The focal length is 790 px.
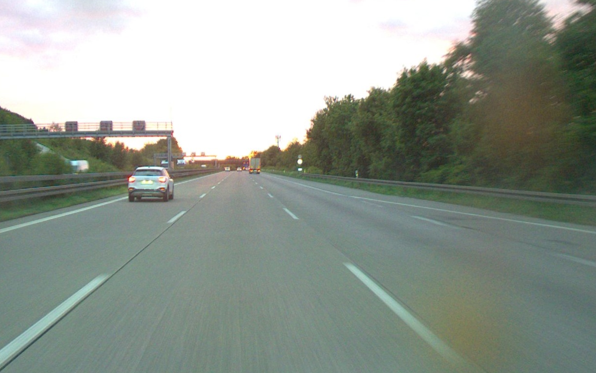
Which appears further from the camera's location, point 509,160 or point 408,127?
point 408,127

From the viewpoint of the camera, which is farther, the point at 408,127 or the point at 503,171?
the point at 408,127

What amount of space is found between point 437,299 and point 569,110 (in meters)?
27.4

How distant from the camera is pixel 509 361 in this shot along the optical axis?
660 cm

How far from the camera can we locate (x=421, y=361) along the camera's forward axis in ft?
21.3

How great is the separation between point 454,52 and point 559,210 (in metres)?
25.3

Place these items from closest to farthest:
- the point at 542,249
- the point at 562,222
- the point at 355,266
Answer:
1. the point at 355,266
2. the point at 542,249
3. the point at 562,222

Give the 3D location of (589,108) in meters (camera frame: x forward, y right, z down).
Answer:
(32.77, 11.88, -3.05)

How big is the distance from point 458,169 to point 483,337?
40.1m

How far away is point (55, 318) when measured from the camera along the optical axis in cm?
800

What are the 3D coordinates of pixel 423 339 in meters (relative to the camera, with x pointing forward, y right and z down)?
(7.30, 1.14, 1.33)

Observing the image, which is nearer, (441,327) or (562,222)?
(441,327)

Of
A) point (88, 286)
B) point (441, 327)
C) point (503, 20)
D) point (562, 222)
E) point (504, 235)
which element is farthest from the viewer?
point (503, 20)

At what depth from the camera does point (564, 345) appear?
7.22m

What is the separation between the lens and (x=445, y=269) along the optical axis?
12610 mm

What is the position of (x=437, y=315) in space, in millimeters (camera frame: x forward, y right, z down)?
(8573, 1488, 1311)

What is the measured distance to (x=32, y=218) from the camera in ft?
78.4

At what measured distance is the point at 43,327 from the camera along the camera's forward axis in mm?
7530

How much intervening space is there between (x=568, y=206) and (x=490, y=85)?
17.5 m

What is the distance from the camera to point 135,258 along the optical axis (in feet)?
44.1

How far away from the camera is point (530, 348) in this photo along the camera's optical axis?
23.2 feet

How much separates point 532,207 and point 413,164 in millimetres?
33705

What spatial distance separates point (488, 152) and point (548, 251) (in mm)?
30236
